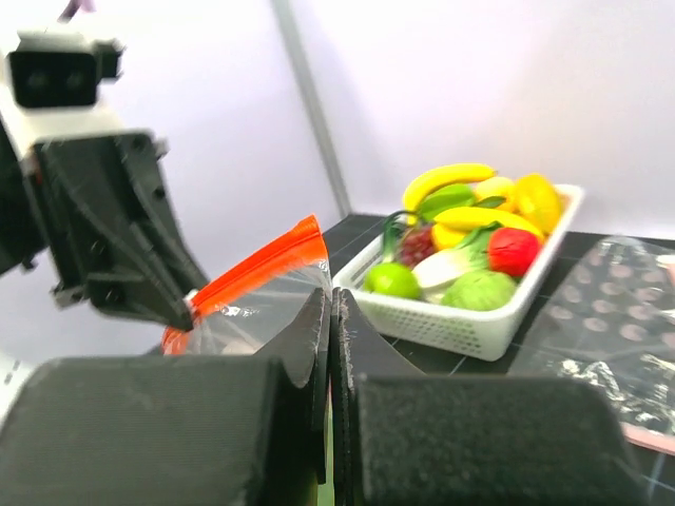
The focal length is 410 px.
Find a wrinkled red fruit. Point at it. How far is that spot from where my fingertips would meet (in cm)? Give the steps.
Where the fingertips would meet: at (331, 302), depth ~ 14.9 cm
Wrinkled red fruit: at (416, 247), depth ~ 64.1 cm
Ahead = object depth - fingertip depth = 64.1 - 14.9 = 49.2 cm
Right of the fingertips ~ 12.2 cm
Down from the fingertips ~ -2.6 cm
Total distance = sqrt(ahead**2 + right**2 + down**2) = sqrt(49.2**2 + 12.2**2 + (-2.6)**2) = 50.8 cm
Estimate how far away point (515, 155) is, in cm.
74.2
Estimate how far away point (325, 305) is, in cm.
13.0
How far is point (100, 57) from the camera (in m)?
0.225
